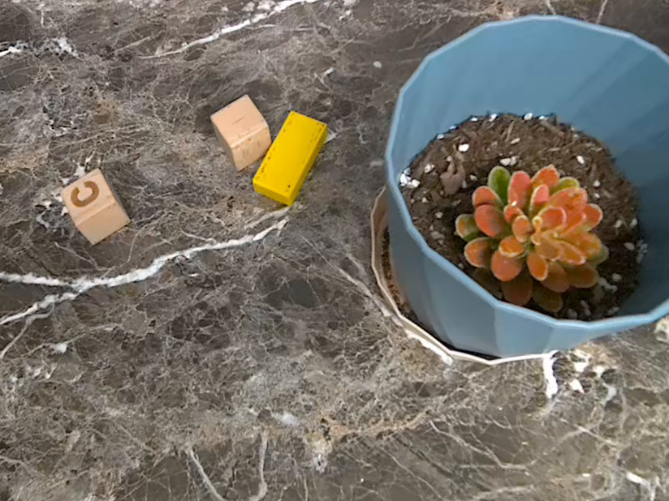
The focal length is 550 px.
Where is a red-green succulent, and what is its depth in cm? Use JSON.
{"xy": [536, 245], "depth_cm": 24.0}
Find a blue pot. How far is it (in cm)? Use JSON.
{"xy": [546, 66], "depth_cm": 26.7}
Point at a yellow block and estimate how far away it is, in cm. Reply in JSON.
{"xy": [303, 134], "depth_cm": 37.1}
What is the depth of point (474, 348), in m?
0.28
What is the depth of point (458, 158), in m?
0.29
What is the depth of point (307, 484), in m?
0.30
